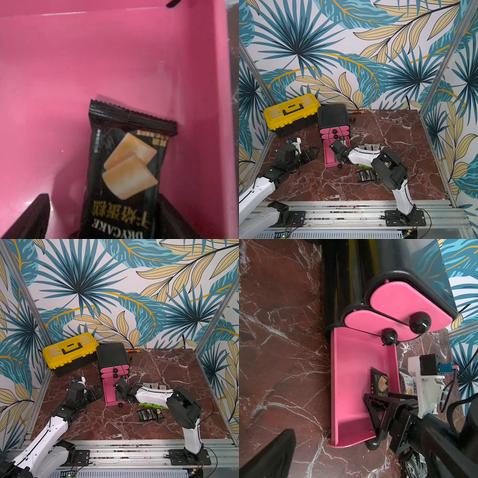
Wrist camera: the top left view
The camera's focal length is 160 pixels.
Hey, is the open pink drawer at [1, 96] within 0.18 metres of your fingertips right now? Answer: Yes
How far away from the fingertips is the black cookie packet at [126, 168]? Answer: Measured from the fingertips, the black cookie packet at [126, 168] is 0.029 metres away.
